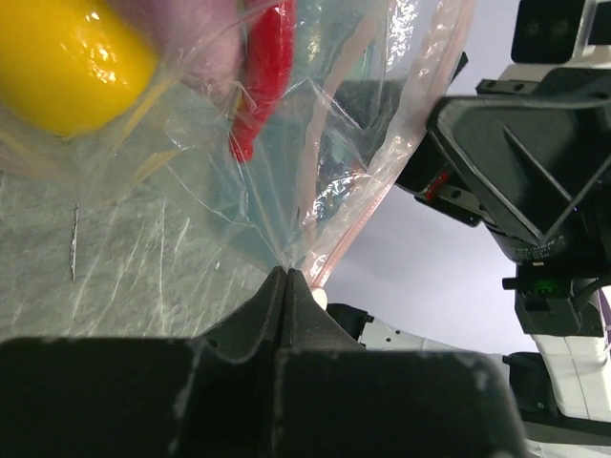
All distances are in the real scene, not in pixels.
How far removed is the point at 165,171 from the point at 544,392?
0.49 m

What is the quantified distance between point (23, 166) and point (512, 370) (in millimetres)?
545

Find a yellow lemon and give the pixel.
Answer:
(67, 62)

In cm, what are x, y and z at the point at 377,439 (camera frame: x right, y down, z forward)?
(0.6, 1.6, 2.8)

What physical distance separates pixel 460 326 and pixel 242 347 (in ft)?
2.72

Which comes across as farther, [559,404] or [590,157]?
[559,404]

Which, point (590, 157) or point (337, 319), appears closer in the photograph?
point (590, 157)

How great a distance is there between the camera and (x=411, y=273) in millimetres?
813

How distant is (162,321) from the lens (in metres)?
0.32

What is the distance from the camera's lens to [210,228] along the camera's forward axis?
35.8 cm

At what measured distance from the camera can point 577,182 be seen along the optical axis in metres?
0.16

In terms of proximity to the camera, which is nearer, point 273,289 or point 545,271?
point 273,289

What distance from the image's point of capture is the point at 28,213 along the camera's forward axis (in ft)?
0.61

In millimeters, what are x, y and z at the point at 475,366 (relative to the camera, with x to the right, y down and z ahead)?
(15, 12, 32)

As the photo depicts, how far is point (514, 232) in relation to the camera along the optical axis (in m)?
0.17

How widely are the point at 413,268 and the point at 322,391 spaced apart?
0.82 meters

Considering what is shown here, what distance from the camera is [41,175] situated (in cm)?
18.7

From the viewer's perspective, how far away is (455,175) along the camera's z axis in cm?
22.8
